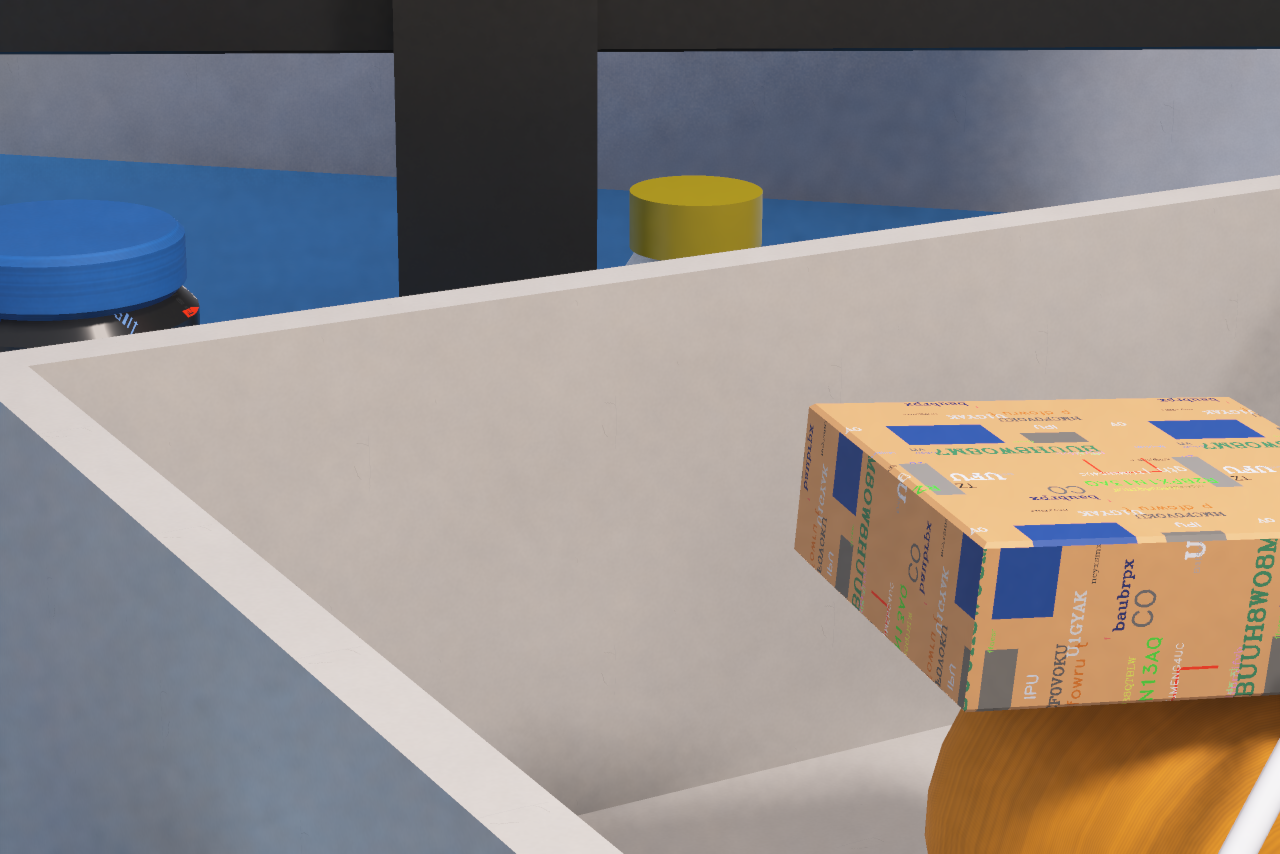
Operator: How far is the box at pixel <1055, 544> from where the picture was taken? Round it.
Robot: 0.43m
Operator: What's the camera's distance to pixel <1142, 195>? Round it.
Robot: 0.64m
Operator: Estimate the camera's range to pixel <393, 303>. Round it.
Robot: 0.55m
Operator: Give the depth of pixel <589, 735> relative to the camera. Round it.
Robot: 0.59m
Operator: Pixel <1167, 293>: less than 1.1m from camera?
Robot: yep
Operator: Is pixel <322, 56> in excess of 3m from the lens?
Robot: nope
